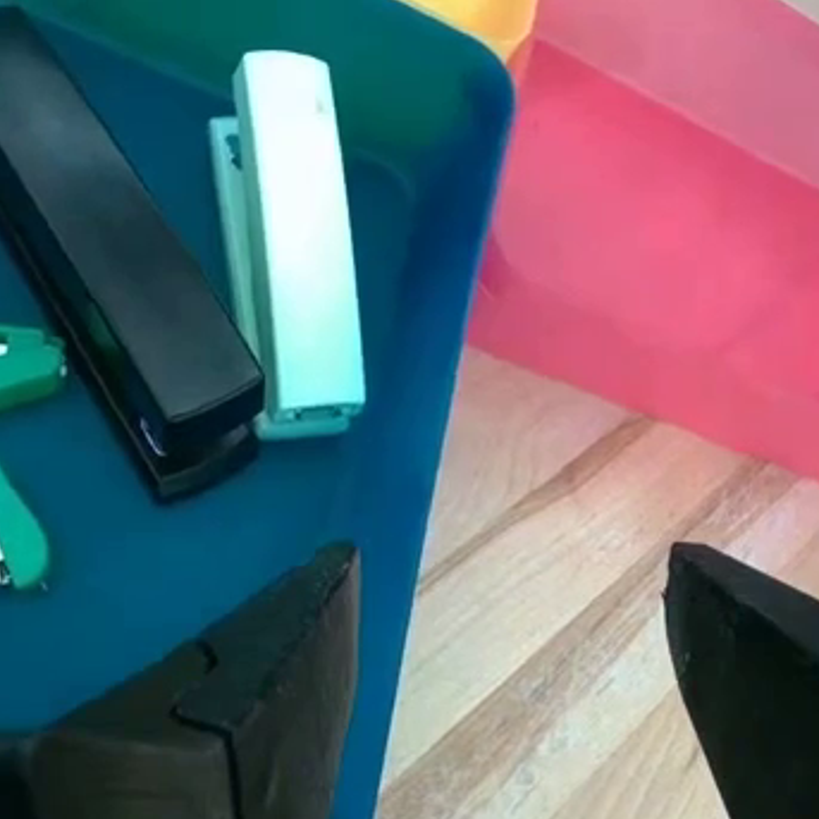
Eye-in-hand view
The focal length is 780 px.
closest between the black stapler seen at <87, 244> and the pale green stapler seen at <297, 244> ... The black stapler.
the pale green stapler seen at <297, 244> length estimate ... 119 mm.
